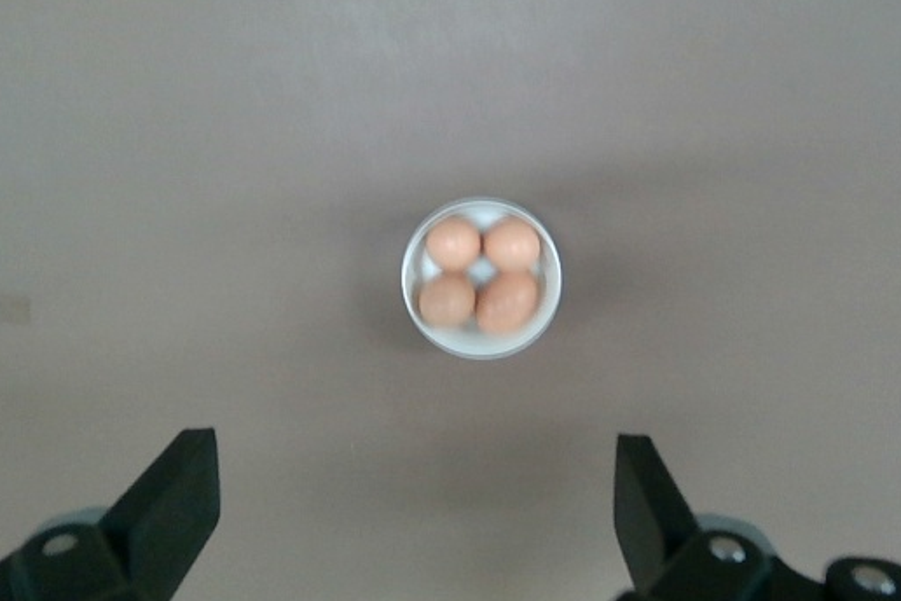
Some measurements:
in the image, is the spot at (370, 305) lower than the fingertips No.
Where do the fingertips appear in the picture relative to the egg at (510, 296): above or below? The fingertips appear below the egg at (510, 296) in the picture.
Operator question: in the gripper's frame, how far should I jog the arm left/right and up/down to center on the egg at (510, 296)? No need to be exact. You'd move 5 centimetres to the right and 5 centimetres down.
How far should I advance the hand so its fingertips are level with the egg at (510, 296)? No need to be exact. The egg at (510, 296): 34 centimetres.
